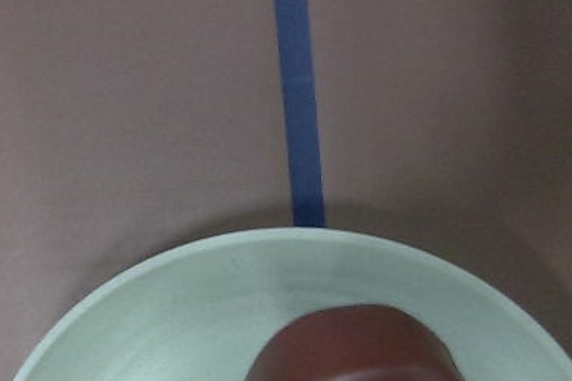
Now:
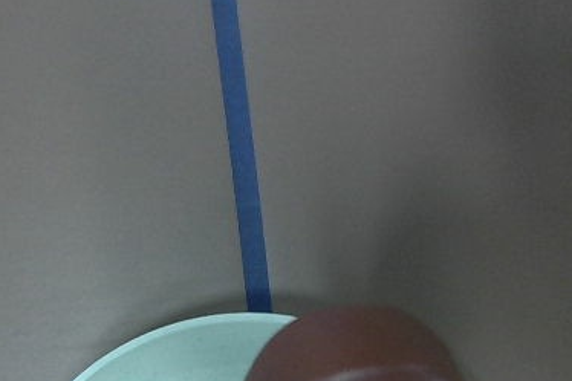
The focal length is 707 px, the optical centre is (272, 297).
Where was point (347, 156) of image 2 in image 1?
[434, 16]
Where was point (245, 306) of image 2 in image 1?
[290, 219]
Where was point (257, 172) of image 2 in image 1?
[311, 36]
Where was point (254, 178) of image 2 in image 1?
[306, 45]
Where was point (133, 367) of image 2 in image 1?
[147, 296]
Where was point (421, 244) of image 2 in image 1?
[526, 139]
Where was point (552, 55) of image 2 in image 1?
out of view
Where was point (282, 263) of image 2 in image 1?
[340, 162]
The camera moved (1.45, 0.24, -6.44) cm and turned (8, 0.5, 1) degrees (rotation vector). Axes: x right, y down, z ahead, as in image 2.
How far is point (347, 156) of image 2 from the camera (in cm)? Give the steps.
Match in image 1: (434, 16)
Lens distortion: small
Corrected for the turn = (434, 16) rotated by (-8, -0.5, -1) degrees = (417, 123)
Disparity in x = 417 - 347 = 70 px
Pixels from centre = 417 - 272 = 145 px
Depth = (focal length × move right - pixels from centre × move ahead) / disparity = (707 × 1.45 - 145 × (-6.44)) / 70 = (1025.15 - (-933.8)) / 70 = 1958.95 / 70 = 28.0 cm
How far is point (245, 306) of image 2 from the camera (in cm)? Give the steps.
Match in image 1: (290, 219)
Lens distortion: small
Corrected for the turn = (290, 219) rotated by (-8, -0.5, -1) degrees = (283, 318)
Disparity in x = 283 - 245 = 38 px
Pixels from centre = 283 - 272 = 11 px
Depth = (focal length × move right - pixels from centre × move ahead) / disparity = (707 × 1.45 - 11 × (-6.44)) / 38 = (1025.15 - (-70.84)) / 38 = 1095.99 / 38 = 28.8 cm
